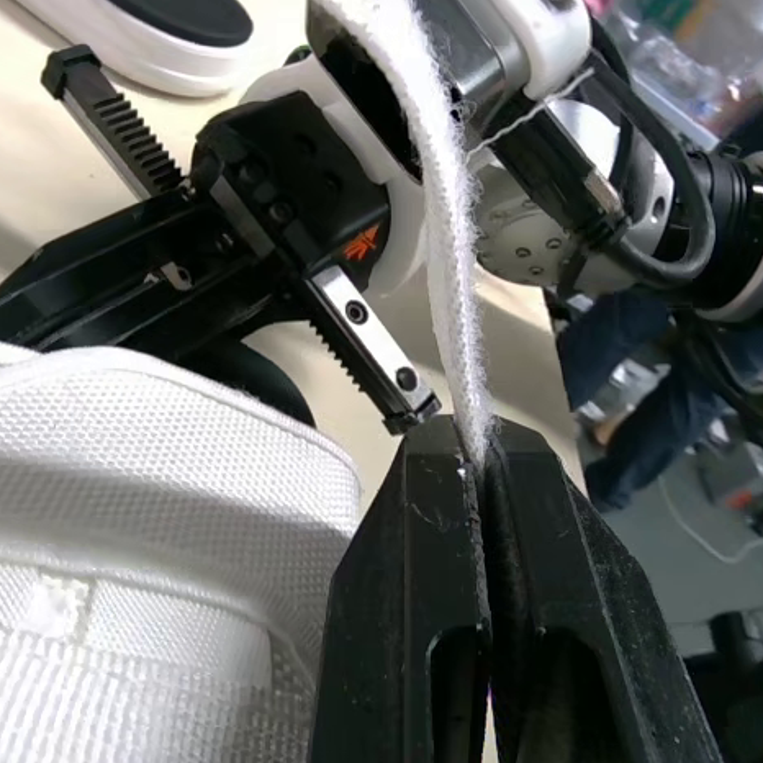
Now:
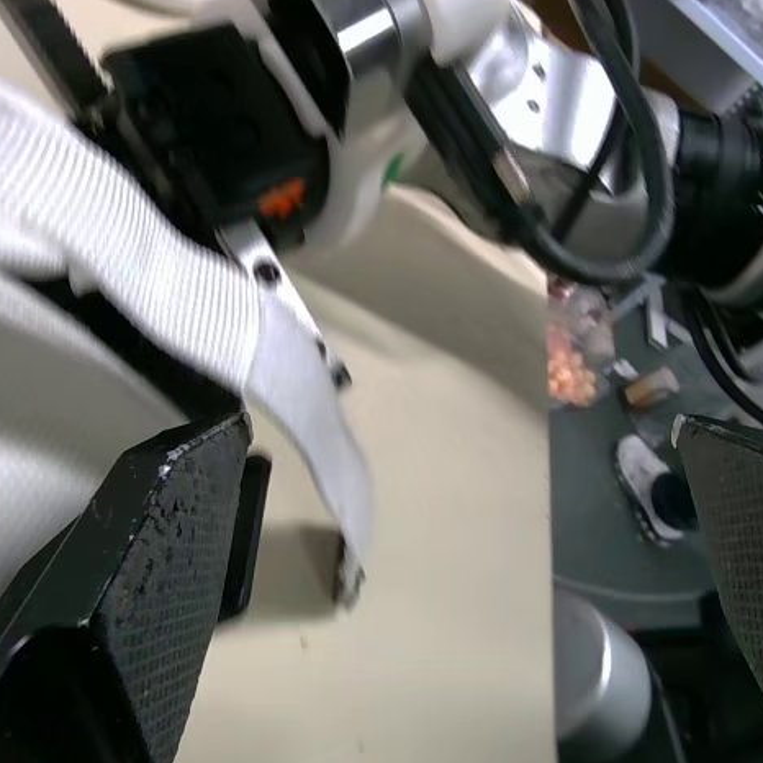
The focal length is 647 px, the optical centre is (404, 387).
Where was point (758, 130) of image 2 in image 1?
[739, 163]
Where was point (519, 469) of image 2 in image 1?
hidden
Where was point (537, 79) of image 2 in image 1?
hidden
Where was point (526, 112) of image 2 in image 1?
hidden
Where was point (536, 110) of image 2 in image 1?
hidden
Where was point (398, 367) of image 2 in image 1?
hidden
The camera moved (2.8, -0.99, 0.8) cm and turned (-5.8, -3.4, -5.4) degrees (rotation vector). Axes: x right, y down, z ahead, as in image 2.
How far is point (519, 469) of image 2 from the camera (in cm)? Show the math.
Same point in image 1: hidden, so can't triangulate
Depth by eye ~ 23.8 cm
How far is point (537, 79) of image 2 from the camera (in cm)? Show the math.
Same point in image 1: hidden, so can't triangulate
Depth by eye ~ 21.0 cm
